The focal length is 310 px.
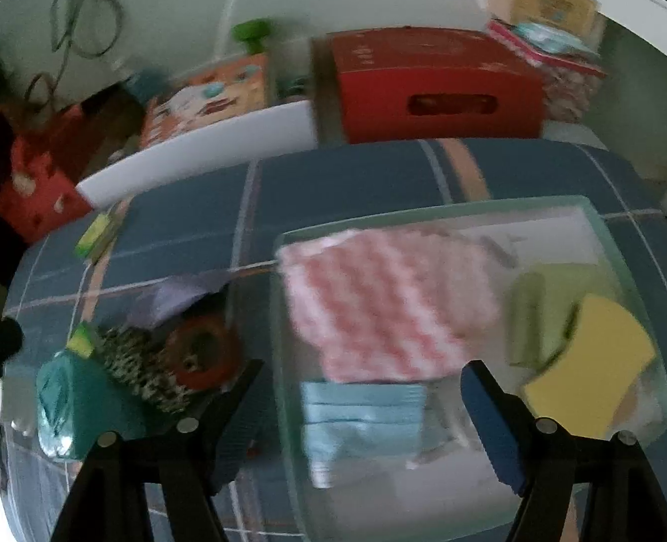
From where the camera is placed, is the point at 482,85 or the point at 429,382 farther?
the point at 482,85

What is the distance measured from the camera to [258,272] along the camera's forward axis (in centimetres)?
26.4

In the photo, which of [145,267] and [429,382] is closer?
[429,382]

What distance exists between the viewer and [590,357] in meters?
0.142

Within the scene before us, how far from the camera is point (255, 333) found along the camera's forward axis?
0.236m

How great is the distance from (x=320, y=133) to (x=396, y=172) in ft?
0.705

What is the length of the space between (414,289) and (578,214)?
0.701 feet

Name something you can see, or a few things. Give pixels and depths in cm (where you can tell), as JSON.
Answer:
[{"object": "plaid-covered bed", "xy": [338, 188], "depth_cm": 30.1}, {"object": "clear bin", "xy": [541, 235]}]

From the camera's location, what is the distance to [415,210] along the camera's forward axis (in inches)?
9.15

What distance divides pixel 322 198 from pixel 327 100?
326 mm

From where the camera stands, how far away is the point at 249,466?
0.604 feet

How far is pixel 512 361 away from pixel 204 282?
258 millimetres

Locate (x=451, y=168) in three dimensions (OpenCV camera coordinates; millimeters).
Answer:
(123, -110, 297)

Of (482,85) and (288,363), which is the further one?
(482,85)

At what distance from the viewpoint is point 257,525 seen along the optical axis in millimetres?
160

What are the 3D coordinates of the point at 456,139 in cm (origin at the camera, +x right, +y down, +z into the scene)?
(14.5, -16.0, 32.6)

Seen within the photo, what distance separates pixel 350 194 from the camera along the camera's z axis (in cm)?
29.5

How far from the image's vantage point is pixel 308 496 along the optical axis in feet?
0.545
